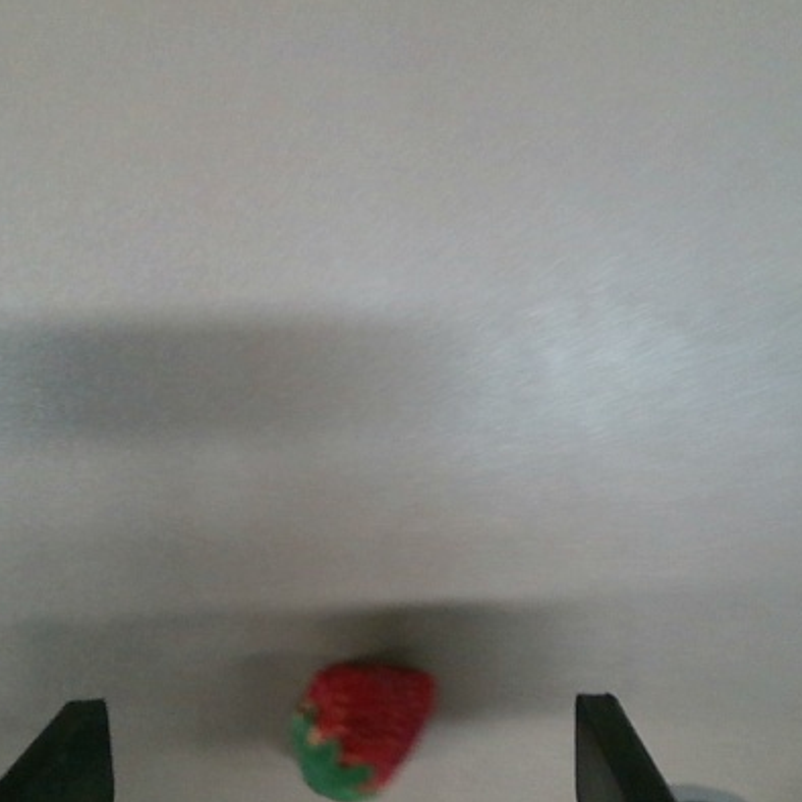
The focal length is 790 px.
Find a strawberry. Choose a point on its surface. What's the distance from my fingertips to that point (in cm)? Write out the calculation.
Where the fingertips would meet: pixel (344, 709), depth ≈ 16.4 cm
Strawberry: pixel (361, 715), depth ≈ 18.6 cm
Forward = object depth - fingertip depth = 18.6 - 16.4 = 2.2 cm
Right of the fingertips ≈ 0.3 cm
Down from the fingertips ≈ 1.0 cm
Total distance = √(forward² + right² + down²) = √(2.2² + 0.3² + 1.0²) = 2.4 cm
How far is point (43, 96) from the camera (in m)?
0.193
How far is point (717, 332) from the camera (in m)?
0.202
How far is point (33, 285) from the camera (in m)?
0.197
